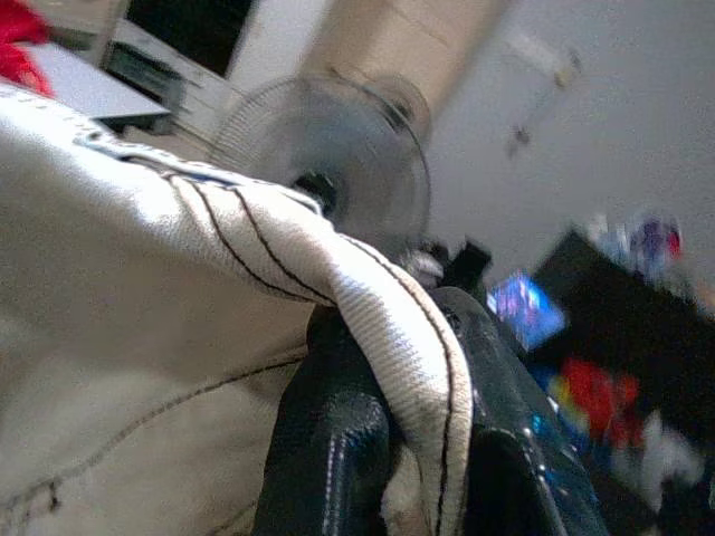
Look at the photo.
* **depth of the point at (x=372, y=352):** 61mm
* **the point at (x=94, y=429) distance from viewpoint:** 115mm
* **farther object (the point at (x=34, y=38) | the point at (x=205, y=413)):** the point at (x=34, y=38)
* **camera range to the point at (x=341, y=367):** 62mm
